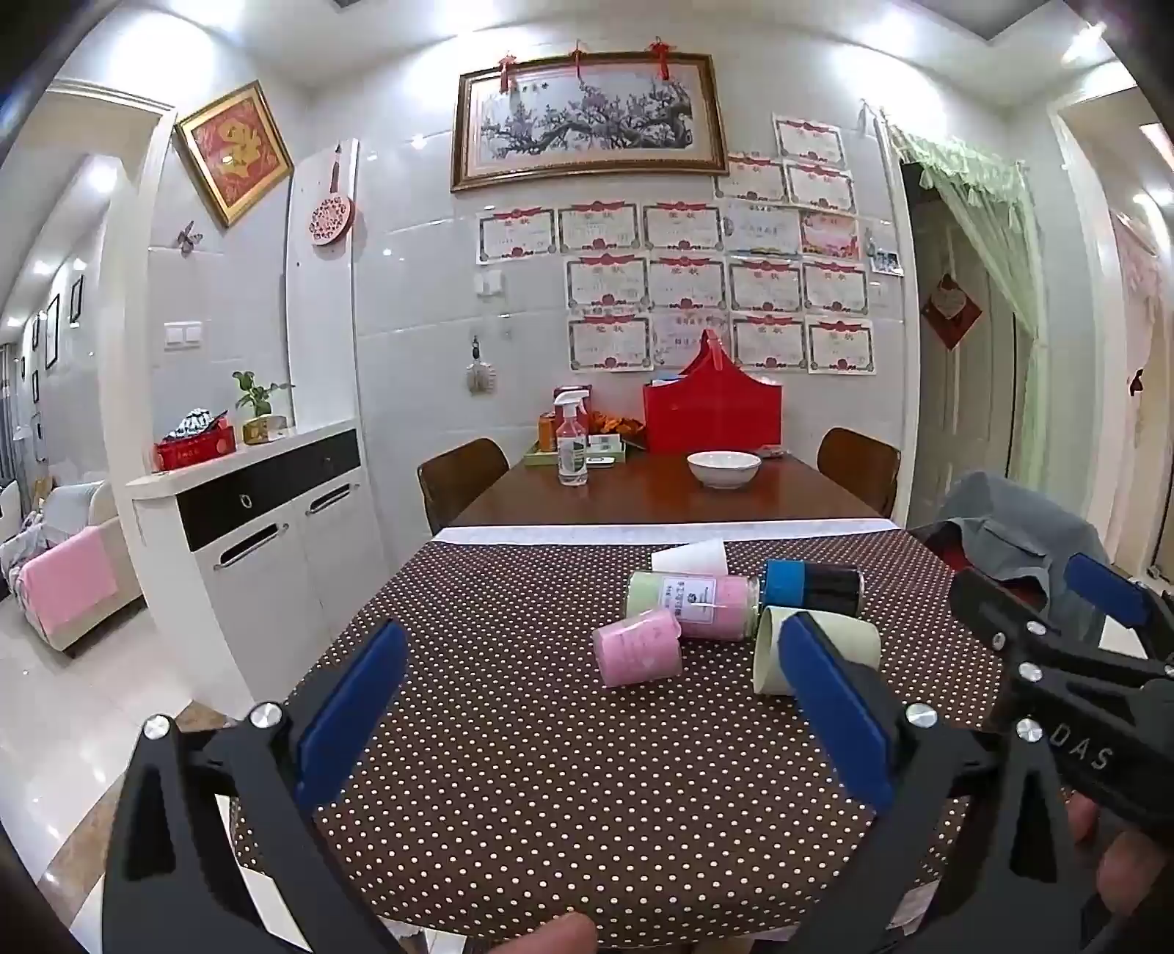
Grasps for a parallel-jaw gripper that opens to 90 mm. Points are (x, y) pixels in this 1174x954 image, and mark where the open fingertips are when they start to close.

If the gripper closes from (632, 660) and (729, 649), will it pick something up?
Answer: No

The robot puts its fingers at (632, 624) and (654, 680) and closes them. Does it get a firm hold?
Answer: Yes

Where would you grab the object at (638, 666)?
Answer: [[587, 654], [684, 647]]

